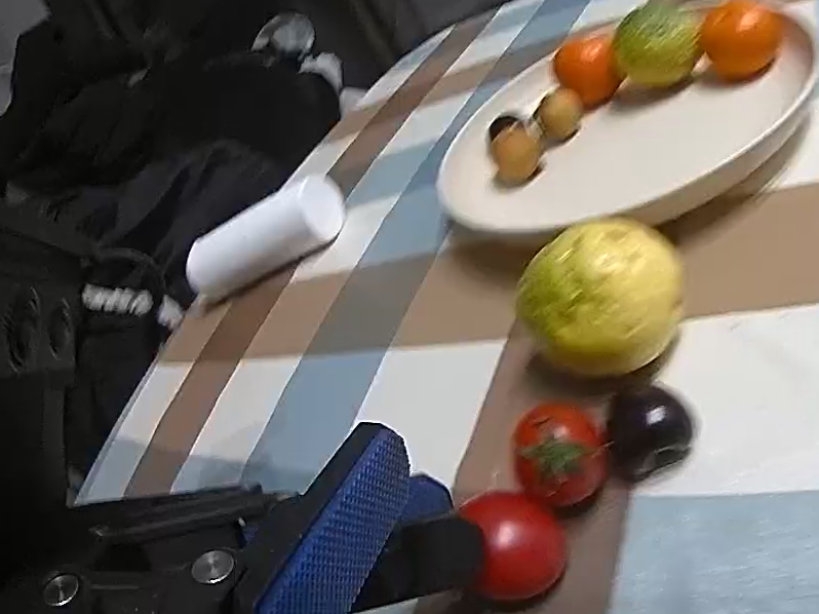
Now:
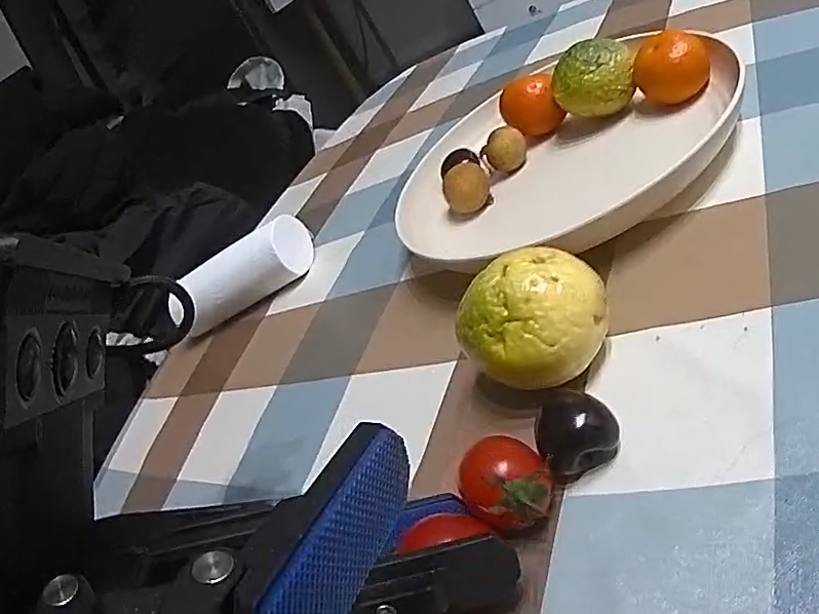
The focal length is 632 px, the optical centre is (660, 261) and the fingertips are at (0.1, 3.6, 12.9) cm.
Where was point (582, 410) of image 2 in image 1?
[657, 404]
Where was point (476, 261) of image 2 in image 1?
[530, 232]
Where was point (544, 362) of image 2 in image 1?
[616, 348]
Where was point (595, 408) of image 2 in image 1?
[672, 401]
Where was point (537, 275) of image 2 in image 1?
[613, 252]
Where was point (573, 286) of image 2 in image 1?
[654, 266]
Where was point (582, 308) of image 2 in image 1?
[664, 290]
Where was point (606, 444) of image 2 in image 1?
[684, 441]
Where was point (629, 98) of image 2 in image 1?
[690, 68]
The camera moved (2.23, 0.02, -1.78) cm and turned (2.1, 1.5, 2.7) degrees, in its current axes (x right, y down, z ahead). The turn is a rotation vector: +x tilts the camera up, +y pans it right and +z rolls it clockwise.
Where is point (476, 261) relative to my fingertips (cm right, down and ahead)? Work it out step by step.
Match in image 1: (530, 232)
Lens distortion: too large to triangulate
Depth ≈ 27.5 cm
Right of the camera ≈ -8.2 cm
Down from the camera ≈ 0.0 cm
Offset = (right, down, depth) - fingertips = (-8.2, 0.0, 27.5) - (0.1, 3.6, 12.9) = (-8.3, -3.6, 14.6) cm
Would the fingertips close on that exact spot? no
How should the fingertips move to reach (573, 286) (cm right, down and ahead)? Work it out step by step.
Match in image 1: (654, 266)
Lens distortion: small
With the camera's turn undone = (654, 266) rotated by (-2.1, -1.5, -2.7) degrees = (638, 290)
Disparity in x = 638 - 573 = 65 px
Pixels from centre = 638 - 660 = -22 px
Depth = (focal length * move right - pixels from centre * move ahead) / disparity = (632 * 2.23 - (-22) * (-1.78)) / 65 = (1409.36 - 39.16) / 65 = 1370.2 / 65 = 21.1 cm
Right of the camera = (x - centre x) * depth / focal length = (573 - 660) * 21.1 / 632 = -2.9 cm
Down from the camera = (y - centre y) * depth / focal length = (286 - 261) * 21.1 / 632 = 0.8 cm
Offset = (right, down, depth) - fingertips = (-2.9, 0.8, 21.1) - (0.1, 3.6, 12.9) = (-3.0, -2.8, 8.2) cm
Would the fingertips close on that exact spot? no
